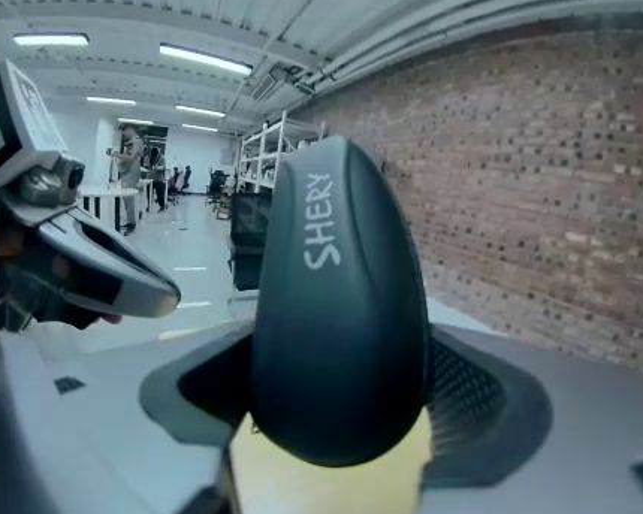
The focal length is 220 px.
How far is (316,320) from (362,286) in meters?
0.022

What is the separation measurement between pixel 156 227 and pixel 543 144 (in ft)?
15.921

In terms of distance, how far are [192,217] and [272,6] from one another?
13.338 ft

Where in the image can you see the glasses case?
[340, 320]

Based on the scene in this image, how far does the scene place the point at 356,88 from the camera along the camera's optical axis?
85.59 inches

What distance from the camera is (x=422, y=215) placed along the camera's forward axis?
1694mm

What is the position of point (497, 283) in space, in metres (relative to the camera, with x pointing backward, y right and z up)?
(-1.244, 1.133, -0.217)

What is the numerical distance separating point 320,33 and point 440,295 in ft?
9.526

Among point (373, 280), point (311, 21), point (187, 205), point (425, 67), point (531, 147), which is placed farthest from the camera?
point (187, 205)

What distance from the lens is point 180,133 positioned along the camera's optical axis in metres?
4.205

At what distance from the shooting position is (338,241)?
88 mm

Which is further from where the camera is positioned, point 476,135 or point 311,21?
point 311,21

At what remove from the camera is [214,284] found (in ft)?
7.340

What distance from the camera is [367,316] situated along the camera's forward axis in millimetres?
84

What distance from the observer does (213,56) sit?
1.839m

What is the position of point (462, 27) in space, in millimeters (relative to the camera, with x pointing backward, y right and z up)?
(-906, 1006, 1614)

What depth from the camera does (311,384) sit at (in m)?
0.090

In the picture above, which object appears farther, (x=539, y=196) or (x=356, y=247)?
(x=539, y=196)
